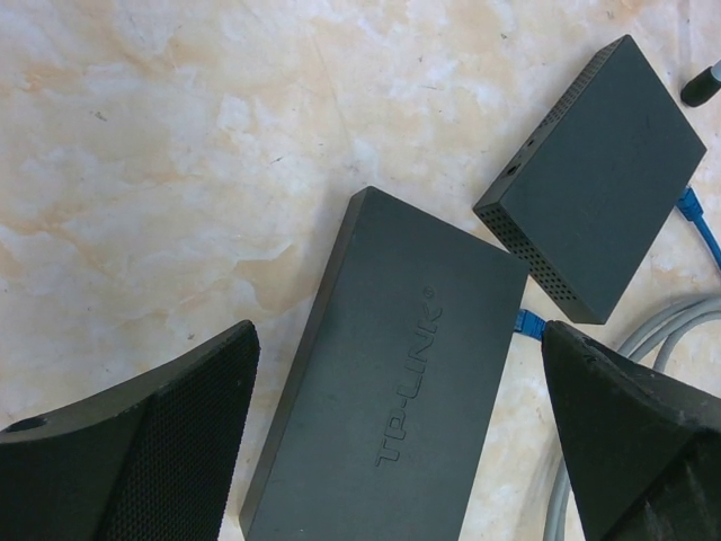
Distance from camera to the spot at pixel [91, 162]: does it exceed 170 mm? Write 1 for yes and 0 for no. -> 1
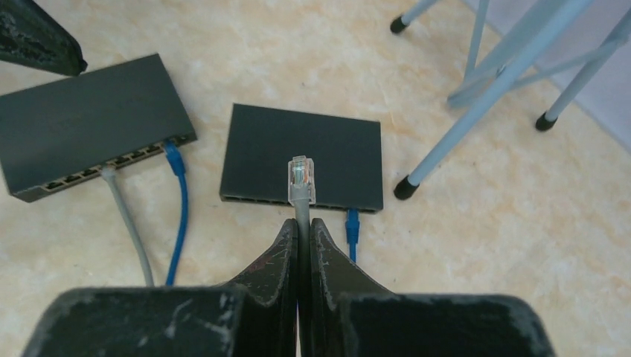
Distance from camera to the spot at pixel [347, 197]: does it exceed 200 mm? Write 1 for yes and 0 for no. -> 1
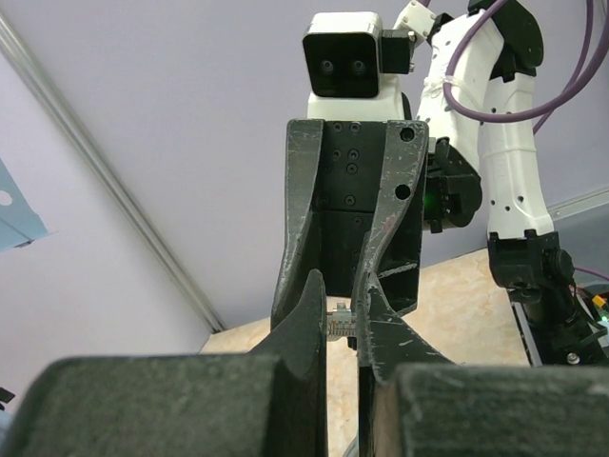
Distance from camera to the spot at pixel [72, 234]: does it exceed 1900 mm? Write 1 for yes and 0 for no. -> 0
